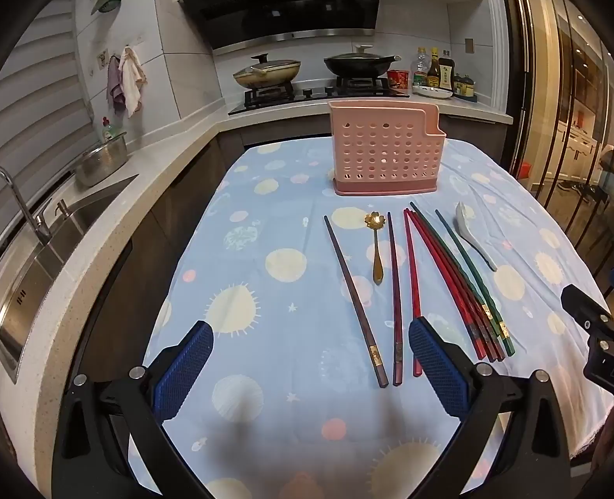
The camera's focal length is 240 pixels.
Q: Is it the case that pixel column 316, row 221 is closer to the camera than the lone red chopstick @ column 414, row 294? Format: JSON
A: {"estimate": false}
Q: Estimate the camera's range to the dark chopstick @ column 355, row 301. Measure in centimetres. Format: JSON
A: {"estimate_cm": 23.7}
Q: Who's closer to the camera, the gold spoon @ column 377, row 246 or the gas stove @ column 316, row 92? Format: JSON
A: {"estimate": "gold spoon"}
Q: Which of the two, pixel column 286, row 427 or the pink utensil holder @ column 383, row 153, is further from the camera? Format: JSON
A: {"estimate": "pink utensil holder @ column 383, row 153"}
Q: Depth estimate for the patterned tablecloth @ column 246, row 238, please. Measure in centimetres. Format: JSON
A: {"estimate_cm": 32.6}
